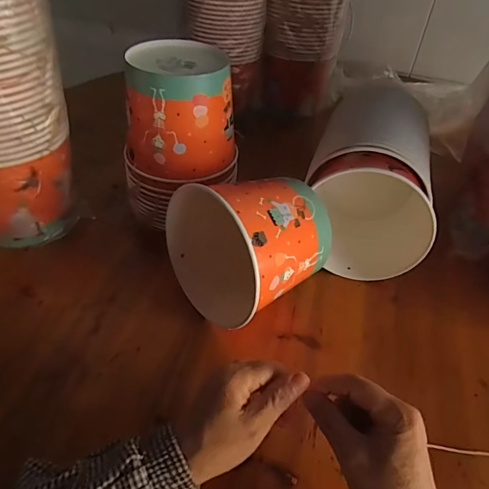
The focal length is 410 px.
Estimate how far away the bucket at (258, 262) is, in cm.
48.0
